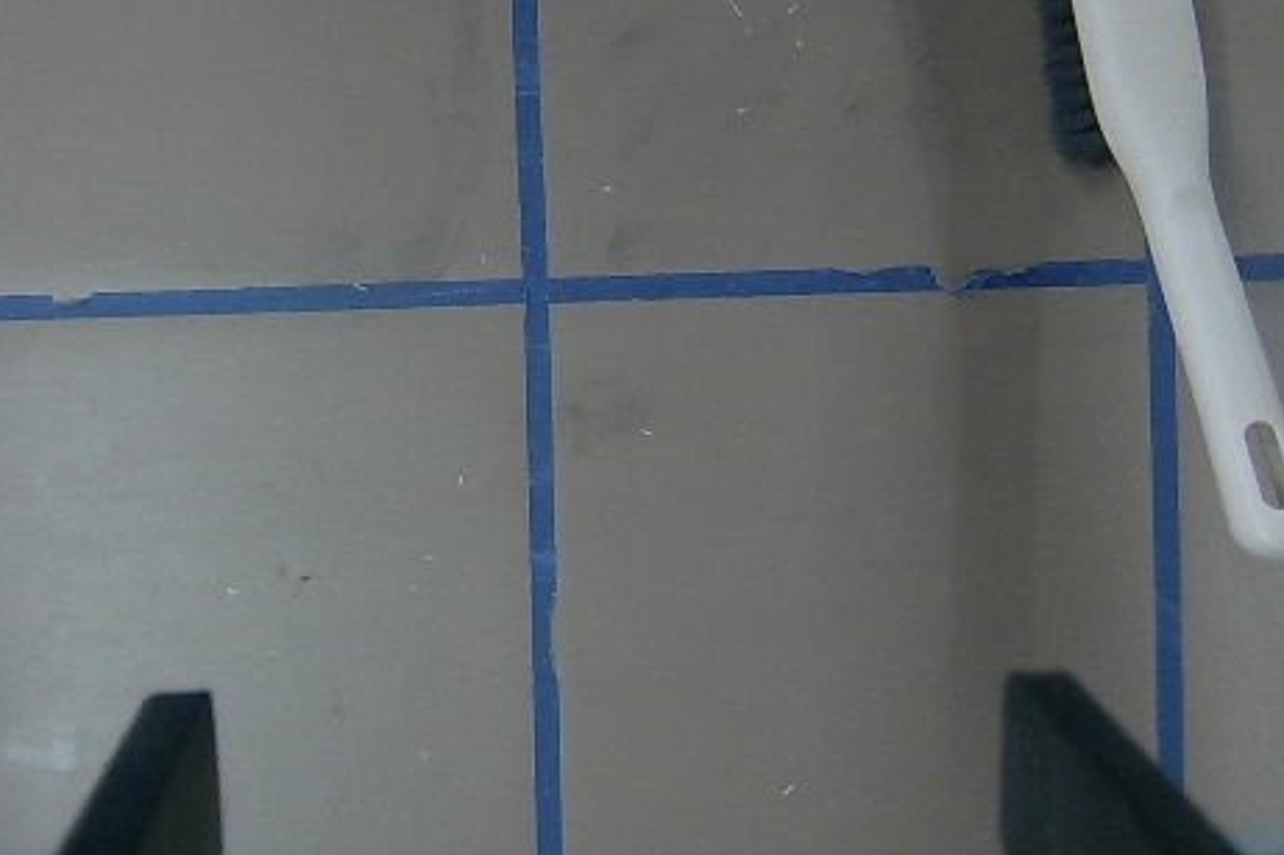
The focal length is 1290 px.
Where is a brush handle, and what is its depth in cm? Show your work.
Pixel: (1251, 444)
Endpoints: (1179, 191), (1281, 556)
Size in the image = √((1281 - 1179)² + (556 - 191)²) = 379 px
Actual size ≈ 12.0 cm
Distance from the camera = focal length · actual size / size in the image = 1290 · 12.0 / 379 = 40.8 cm
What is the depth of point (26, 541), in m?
0.506
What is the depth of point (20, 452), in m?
0.506
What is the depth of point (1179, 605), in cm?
48.8
